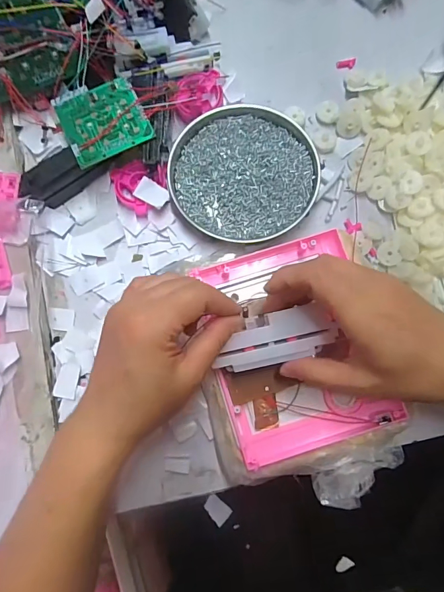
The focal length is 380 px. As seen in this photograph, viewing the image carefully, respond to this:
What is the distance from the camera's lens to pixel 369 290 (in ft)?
0.771

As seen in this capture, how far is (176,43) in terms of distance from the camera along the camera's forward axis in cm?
37.6

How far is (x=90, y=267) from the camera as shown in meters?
0.361

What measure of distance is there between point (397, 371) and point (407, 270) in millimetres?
156

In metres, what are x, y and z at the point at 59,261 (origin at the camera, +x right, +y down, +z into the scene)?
(-0.153, -0.033, 0.362)

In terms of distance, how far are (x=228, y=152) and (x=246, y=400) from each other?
0.231 m

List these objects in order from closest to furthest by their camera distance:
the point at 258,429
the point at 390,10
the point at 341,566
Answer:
the point at 258,429 → the point at 341,566 → the point at 390,10

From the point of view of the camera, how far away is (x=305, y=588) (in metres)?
0.362

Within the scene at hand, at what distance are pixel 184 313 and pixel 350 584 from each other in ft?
1.008

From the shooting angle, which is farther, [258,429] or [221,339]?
[258,429]

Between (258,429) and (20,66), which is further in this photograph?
(20,66)

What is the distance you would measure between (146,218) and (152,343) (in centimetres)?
17.7

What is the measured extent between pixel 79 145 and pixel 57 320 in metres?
0.160

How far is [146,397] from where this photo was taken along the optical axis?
0.747 feet

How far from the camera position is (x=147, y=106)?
13.72 inches

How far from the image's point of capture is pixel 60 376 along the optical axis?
0.344m

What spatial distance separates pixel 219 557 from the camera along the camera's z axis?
0.391 meters

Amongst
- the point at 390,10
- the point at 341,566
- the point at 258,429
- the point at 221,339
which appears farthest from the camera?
the point at 390,10

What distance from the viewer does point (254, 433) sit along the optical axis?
309mm

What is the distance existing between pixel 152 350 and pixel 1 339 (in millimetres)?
191

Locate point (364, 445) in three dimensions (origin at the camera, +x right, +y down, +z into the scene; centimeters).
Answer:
(11.1, 11.7, 30.0)

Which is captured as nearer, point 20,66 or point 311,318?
point 311,318

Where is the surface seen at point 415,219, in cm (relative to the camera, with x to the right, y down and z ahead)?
(18.0, -7.1, 35.8)
